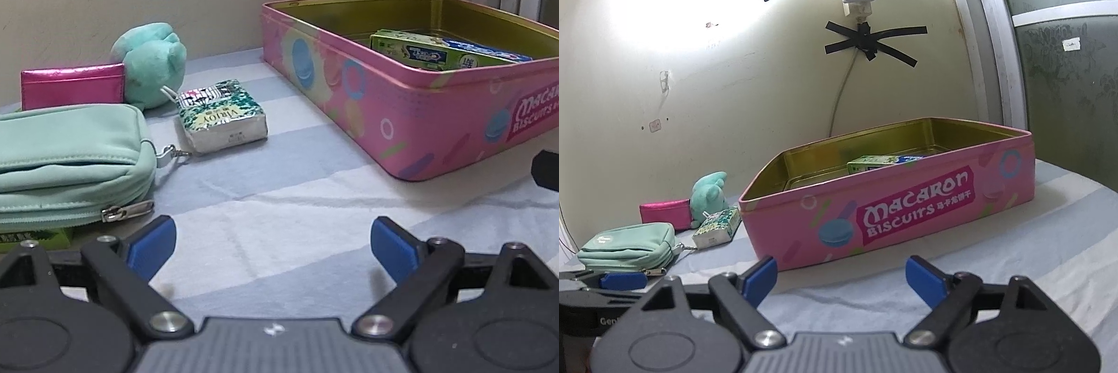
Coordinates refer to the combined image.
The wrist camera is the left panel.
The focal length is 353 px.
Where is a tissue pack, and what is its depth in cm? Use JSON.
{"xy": [224, 121], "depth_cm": 24.1}
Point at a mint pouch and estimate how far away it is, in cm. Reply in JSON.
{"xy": [26, 161], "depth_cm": 16.6}
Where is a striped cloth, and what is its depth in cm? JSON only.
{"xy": [280, 194], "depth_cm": 20.6}
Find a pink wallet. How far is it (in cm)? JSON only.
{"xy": [73, 86], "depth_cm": 26.6}
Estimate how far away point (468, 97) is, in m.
0.182
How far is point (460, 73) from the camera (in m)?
0.172
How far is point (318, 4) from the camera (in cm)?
44.0
